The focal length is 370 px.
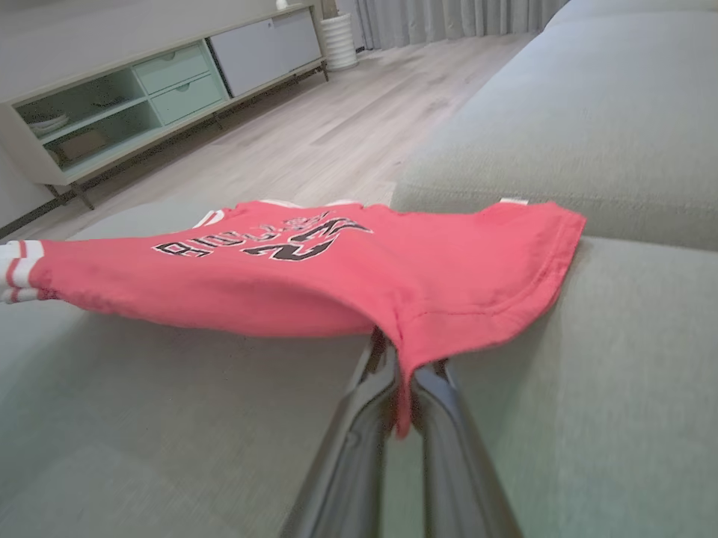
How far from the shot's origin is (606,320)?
8.20 inches

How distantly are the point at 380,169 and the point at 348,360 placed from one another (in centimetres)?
128.1

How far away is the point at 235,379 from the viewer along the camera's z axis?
245 millimetres

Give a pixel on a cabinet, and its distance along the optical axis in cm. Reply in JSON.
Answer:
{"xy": [145, 98], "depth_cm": 195.2}

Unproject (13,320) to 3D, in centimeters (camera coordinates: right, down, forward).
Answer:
(-35.6, 5.3, 40.3)

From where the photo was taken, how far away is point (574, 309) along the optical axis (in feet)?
0.726

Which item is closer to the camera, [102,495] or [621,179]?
[102,495]

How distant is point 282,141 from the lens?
1988 millimetres

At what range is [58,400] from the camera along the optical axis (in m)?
0.281

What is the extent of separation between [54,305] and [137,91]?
75.96 inches

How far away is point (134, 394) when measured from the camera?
261mm

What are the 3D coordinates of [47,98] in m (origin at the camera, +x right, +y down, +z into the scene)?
(-1.377, -0.756, 1.786)

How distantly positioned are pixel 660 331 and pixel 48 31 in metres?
2.573

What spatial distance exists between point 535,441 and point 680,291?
15.2 cm

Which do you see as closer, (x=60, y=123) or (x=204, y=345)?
(x=204, y=345)

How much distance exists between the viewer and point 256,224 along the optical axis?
35.0 centimetres

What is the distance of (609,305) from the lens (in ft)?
0.716

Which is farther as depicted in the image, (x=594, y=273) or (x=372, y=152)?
(x=372, y=152)
